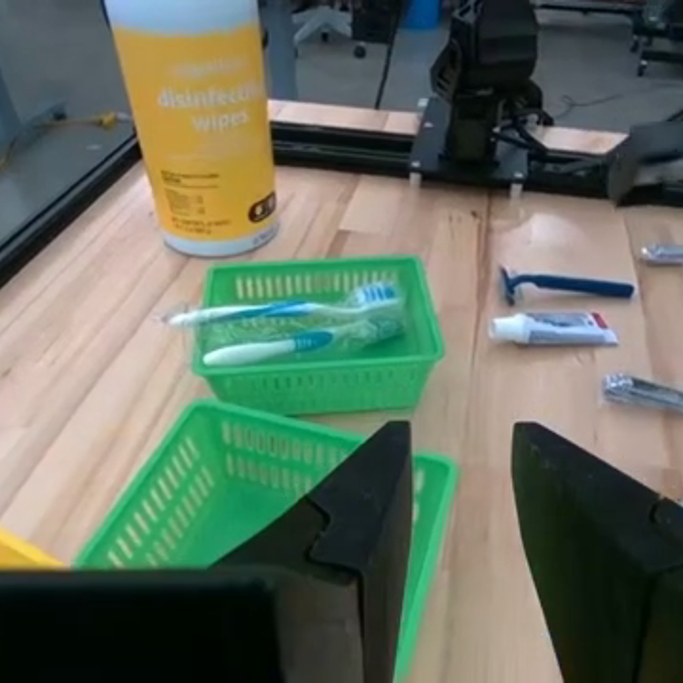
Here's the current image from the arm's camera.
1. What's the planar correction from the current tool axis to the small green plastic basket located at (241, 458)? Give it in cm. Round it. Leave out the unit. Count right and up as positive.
(-11, -13)
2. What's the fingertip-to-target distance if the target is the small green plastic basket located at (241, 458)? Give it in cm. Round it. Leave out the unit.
27
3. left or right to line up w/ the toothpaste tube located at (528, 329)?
right
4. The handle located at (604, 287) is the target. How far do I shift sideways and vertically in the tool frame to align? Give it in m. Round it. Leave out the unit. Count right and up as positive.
(0.15, -0.07)
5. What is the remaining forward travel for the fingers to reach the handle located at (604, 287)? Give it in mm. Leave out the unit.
406
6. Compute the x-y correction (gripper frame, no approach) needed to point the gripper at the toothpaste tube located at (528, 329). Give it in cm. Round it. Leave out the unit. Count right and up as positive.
(8, -9)
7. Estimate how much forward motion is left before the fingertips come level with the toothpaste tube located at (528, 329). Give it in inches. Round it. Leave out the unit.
13
